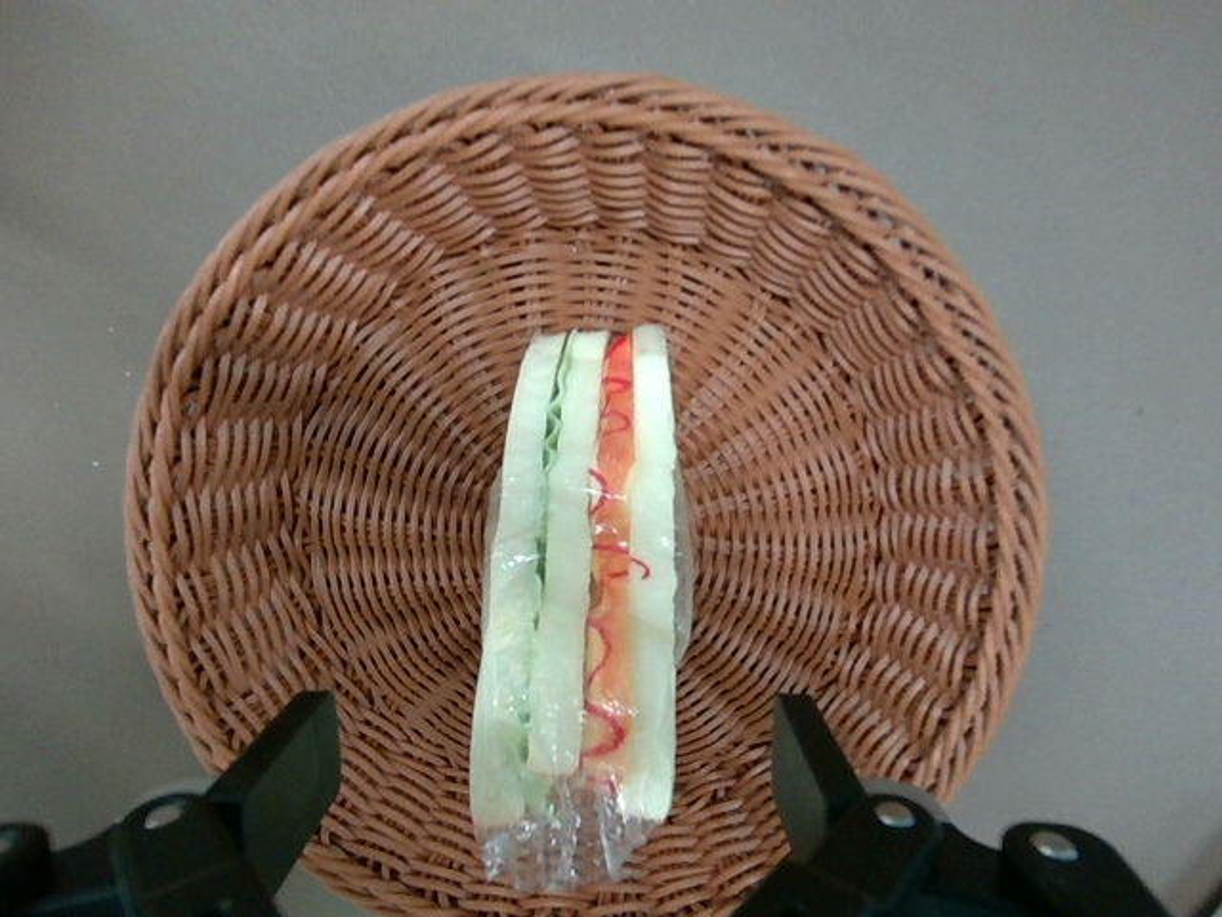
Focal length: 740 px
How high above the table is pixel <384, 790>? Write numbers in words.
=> Three centimetres
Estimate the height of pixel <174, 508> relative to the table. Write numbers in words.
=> Five centimetres
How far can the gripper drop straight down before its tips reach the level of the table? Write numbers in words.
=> Thirteen centimetres
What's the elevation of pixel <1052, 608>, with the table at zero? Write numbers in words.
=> Zero centimetres
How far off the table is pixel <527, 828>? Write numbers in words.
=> Thirteen centimetres
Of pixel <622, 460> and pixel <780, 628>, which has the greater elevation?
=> Pixel <622, 460>
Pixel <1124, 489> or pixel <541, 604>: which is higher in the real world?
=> Pixel <541, 604>
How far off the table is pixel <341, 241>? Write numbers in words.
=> Four centimetres
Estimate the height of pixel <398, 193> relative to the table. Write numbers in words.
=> Four centimetres
